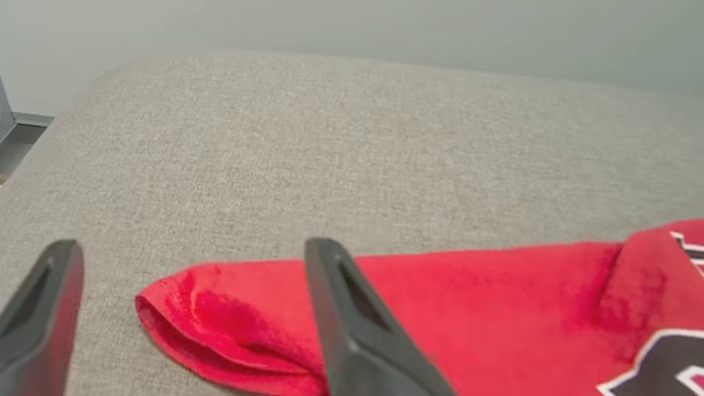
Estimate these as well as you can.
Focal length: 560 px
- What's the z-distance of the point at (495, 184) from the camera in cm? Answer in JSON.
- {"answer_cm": 33.1}
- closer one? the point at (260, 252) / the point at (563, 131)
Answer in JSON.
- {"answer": "point at (260, 252)"}
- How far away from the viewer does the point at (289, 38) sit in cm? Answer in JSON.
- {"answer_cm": 71.0}
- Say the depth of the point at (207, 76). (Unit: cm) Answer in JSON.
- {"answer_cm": 40.8}
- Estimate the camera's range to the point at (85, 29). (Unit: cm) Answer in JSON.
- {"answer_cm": 70.8}
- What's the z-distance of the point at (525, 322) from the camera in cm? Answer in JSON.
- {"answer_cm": 24.2}
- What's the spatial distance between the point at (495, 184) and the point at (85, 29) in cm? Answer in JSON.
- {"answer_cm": 61.7}
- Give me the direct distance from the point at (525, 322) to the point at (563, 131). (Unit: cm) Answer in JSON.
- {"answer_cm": 18.2}
